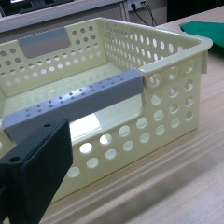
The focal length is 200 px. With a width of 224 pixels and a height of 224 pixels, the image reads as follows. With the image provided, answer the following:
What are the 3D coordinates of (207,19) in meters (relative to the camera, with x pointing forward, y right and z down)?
(0.524, 0.262, -0.253)

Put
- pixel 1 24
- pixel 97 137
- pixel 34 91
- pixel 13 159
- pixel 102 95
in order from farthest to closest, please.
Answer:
1. pixel 1 24
2. pixel 34 91
3. pixel 97 137
4. pixel 102 95
5. pixel 13 159

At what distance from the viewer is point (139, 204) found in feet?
0.460

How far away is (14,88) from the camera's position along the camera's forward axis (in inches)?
14.54

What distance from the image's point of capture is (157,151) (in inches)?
6.94

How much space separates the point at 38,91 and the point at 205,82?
26.8cm

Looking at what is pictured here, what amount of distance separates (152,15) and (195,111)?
1.712 metres

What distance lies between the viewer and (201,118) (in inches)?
7.77

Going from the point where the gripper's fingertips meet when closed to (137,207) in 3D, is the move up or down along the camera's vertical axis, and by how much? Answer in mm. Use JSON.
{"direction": "down", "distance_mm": 59}

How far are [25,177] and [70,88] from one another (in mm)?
284

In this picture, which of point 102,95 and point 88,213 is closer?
point 102,95

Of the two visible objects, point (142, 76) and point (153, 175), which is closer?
point (142, 76)

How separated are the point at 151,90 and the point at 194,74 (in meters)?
0.040

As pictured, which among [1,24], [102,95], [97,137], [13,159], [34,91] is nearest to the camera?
[13,159]

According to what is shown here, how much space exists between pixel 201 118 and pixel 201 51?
8.7cm

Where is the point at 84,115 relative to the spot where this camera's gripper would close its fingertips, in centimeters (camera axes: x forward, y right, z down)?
(0.8, -4.0, -0.6)

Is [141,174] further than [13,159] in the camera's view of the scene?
Yes

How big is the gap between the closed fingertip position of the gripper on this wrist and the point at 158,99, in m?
0.046

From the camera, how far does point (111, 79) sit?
12.1cm

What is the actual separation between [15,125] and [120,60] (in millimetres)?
252

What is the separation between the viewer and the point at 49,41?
0.363 metres

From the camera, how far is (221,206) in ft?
0.399

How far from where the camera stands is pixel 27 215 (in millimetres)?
67

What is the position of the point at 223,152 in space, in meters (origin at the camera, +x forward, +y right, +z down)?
(0.155, 0.091, 0.033)

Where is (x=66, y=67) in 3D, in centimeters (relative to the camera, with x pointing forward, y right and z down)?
(38.5, -8.1, -8.1)

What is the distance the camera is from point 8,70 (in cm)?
35.7

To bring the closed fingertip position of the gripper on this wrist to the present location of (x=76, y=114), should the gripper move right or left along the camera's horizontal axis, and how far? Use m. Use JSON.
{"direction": "left", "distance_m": 0.044}
